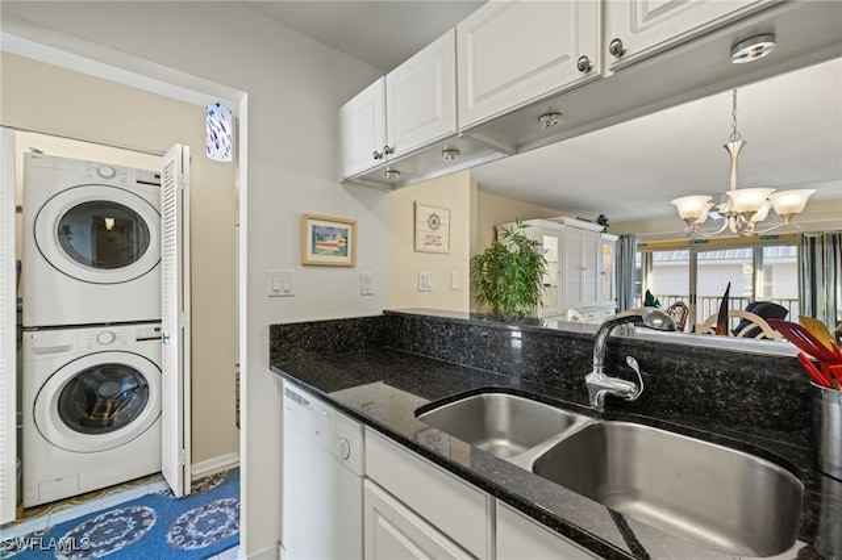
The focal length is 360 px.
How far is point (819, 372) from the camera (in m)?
0.740
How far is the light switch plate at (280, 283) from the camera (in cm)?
166.5
